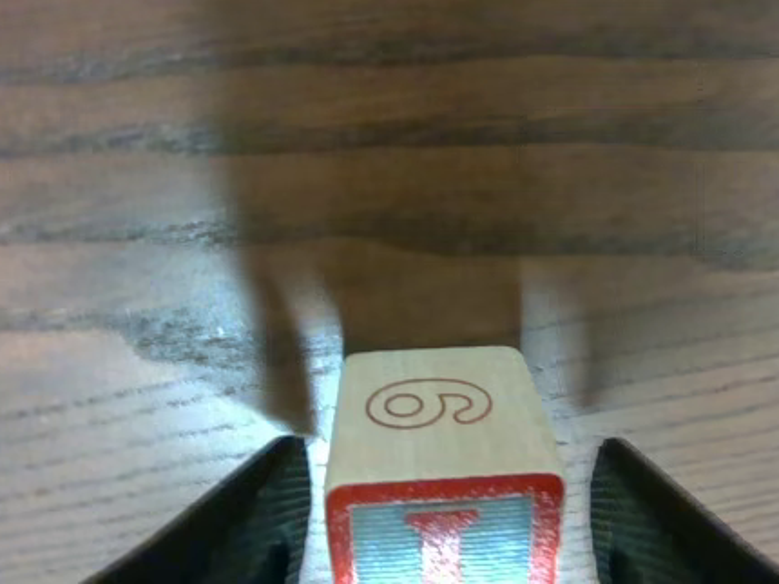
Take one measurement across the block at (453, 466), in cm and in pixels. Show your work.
Real span ≈ 2.8 cm
Edge pixels: (328, 466), (560, 466)
Span in pixels = 560 − 328 = 232 px
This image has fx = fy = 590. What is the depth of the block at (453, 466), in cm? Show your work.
Distance = focal length × real span / span in pixels = 590 × 2.8 / 232 = 7.1 cm
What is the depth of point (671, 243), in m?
0.095
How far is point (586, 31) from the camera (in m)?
0.081
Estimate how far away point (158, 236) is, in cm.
8.7
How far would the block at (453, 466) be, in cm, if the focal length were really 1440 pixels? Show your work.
Distance = focal length × real span / span in pixels = 1440 × 2.8 / 232 = 17.4 cm
